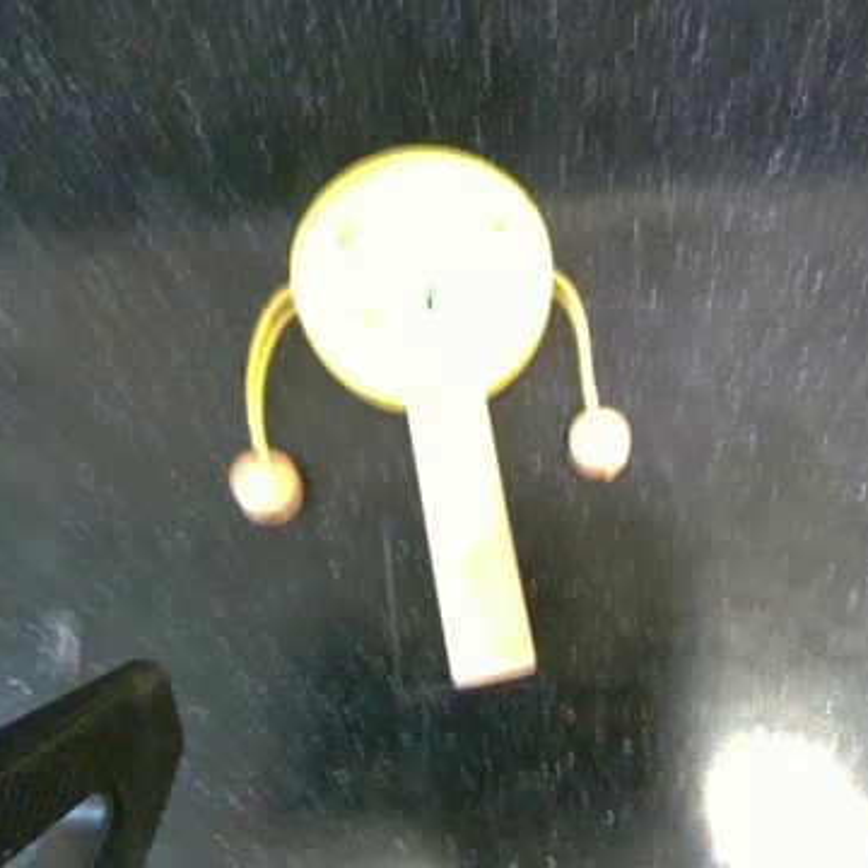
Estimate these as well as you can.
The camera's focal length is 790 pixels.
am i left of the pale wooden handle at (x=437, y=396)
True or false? False.
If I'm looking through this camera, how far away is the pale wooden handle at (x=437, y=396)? Around 15.2cm.
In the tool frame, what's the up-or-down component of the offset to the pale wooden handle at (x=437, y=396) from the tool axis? Up 1.0cm.
